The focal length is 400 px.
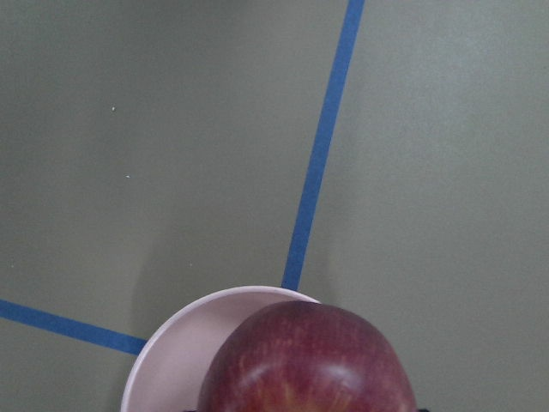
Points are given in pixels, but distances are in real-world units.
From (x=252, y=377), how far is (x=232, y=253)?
10.6 centimetres

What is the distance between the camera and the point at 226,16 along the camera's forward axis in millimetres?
258

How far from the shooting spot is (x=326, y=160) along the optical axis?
0.810 feet

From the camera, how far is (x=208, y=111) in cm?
25.2

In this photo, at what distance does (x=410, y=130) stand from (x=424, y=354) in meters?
0.136

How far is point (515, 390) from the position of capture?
234 millimetres

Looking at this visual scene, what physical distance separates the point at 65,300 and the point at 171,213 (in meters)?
0.082

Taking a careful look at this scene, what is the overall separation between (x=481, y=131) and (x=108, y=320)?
0.841ft

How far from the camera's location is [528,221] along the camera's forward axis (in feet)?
0.794

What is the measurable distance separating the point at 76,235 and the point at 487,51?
0.926ft

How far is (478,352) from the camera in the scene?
0.236 m

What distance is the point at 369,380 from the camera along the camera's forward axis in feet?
0.472

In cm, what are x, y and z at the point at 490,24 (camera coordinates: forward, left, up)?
(25.4, -13.8, 11.7)

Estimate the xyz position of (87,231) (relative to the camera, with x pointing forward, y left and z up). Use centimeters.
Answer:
(24.5, 11.5, -1.5)

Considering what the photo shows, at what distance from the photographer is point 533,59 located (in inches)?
9.88

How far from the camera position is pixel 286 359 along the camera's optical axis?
0.144 m

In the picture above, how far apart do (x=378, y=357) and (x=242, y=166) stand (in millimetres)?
140

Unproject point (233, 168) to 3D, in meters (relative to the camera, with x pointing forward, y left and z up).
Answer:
(0.248, 0.025, 0.024)
